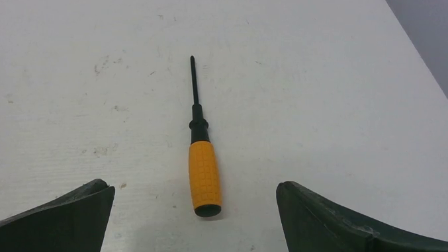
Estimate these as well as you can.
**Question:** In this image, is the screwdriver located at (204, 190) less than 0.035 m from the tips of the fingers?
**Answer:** nope

